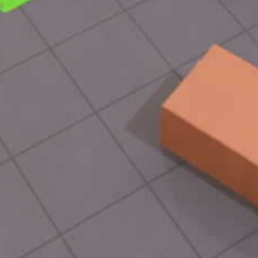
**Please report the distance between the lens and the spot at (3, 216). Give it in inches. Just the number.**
13.5

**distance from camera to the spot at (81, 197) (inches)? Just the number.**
13.6

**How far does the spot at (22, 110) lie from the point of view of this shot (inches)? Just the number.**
14.8

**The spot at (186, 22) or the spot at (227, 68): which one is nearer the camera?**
spot at (227, 68)

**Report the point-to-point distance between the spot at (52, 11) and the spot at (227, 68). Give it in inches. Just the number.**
5.4

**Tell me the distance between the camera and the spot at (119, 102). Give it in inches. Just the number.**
14.9

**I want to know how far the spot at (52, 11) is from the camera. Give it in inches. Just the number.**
16.3

